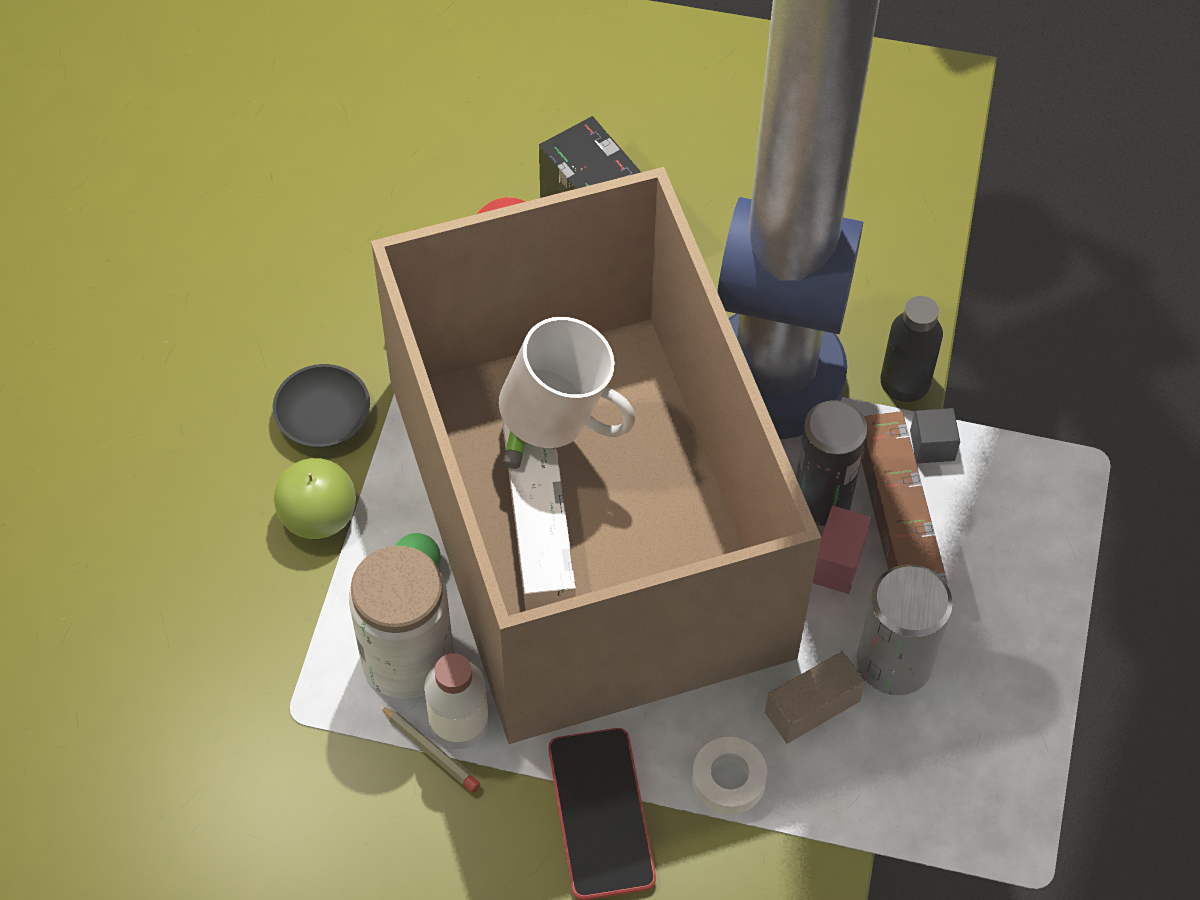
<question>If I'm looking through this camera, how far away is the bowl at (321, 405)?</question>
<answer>around 2.03 meters</answer>
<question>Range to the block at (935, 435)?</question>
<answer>around 1.98 meters</answer>
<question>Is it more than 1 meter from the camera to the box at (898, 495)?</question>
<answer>yes</answer>
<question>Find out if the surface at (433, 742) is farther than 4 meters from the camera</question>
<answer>no</answer>
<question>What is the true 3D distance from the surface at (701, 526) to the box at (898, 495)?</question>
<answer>around 0.18 meters</answer>
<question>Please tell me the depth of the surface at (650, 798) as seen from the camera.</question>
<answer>around 1.84 meters</answer>
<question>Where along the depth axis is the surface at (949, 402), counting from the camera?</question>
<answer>around 2.83 meters</answer>
